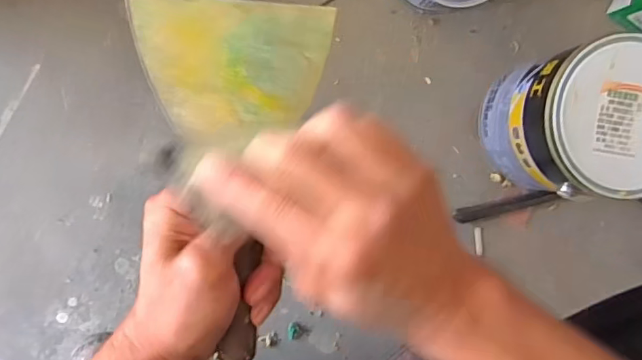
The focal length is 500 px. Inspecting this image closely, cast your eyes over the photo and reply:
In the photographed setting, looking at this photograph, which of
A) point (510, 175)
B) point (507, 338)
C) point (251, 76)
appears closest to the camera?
point (507, 338)

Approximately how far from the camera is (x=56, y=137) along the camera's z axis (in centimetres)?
56.6

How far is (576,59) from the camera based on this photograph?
0.454 meters

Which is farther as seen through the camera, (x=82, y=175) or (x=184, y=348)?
(x=82, y=175)

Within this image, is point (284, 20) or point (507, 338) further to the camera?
point (284, 20)

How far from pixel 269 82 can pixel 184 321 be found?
146 mm

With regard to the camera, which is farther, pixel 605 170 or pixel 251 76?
pixel 605 170

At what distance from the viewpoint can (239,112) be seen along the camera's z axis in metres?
0.303

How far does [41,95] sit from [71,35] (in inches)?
2.89

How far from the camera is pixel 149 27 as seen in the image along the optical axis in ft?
0.943

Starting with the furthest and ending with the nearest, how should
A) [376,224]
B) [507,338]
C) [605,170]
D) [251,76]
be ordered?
[605,170], [251,76], [507,338], [376,224]

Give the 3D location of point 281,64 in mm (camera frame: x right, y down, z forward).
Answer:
(-24, -72, 310)

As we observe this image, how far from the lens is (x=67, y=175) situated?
22.56 inches

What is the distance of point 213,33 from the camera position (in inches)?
11.66

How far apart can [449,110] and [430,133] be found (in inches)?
1.46

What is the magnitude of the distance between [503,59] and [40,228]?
0.579m

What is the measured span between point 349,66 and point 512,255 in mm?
312

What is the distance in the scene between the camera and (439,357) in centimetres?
26.5

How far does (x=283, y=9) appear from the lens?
1.006 feet

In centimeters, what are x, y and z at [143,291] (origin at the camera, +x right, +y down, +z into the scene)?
(-9.8, 6.1, 28.1)

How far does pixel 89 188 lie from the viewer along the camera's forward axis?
0.578 m

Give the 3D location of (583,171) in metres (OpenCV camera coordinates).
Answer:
(0.243, -0.008, 0.454)

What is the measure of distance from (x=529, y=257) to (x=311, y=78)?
44.7 cm
